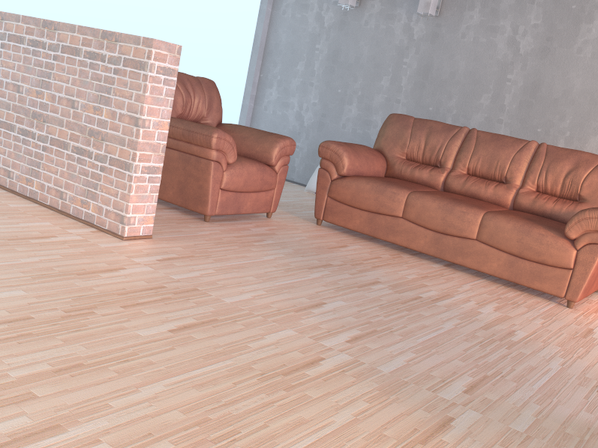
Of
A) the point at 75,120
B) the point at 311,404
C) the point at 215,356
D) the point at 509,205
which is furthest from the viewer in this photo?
the point at 509,205

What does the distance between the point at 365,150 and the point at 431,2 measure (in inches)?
72.7

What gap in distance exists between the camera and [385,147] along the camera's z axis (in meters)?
5.55

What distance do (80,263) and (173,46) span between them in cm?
124

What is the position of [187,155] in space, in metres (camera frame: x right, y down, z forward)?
(-0.74, -0.45, 4.41)

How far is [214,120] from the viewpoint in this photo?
513 cm

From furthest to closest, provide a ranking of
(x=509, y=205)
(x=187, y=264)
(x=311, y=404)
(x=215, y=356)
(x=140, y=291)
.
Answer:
(x=509, y=205) → (x=187, y=264) → (x=140, y=291) → (x=215, y=356) → (x=311, y=404)

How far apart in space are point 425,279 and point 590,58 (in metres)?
2.83

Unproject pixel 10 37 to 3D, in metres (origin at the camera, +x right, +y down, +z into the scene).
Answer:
(-1.74, -1.13, 4.05)

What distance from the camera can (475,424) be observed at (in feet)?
7.18

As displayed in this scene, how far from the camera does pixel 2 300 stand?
2.40 meters

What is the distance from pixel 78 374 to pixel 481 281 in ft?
10.0

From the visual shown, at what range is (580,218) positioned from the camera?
13.3 feet

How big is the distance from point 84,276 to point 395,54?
4.61m

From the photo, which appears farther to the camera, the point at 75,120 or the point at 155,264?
the point at 75,120

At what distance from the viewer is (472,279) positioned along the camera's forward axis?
4.37m

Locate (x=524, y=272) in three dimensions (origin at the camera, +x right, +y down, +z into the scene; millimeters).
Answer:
(1449, 311, 4258)

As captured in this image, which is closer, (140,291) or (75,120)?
(140,291)

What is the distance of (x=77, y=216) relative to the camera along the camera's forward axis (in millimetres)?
3768

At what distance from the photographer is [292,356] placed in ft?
8.03

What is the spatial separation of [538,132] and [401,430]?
447 cm

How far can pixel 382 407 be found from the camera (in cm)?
217

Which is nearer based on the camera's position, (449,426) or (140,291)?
(449,426)
